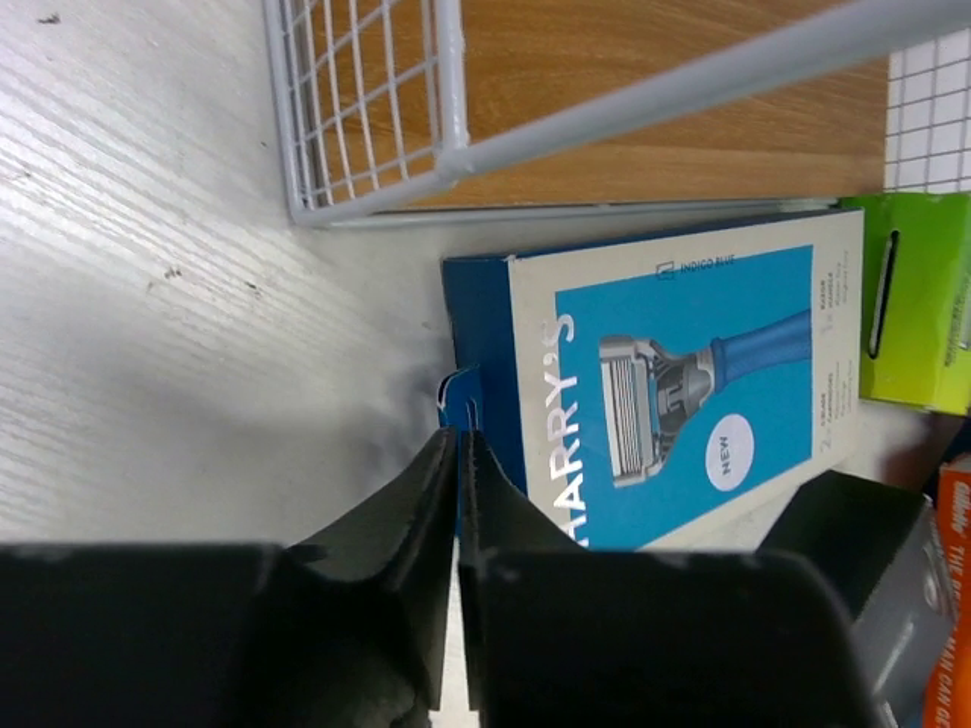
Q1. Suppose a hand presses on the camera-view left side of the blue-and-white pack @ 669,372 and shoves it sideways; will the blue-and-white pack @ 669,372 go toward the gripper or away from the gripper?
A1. Away from the gripper

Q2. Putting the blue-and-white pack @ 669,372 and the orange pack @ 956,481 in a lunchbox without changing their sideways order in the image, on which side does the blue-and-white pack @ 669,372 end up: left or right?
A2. Left

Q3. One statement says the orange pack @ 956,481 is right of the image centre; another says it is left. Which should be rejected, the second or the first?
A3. The second

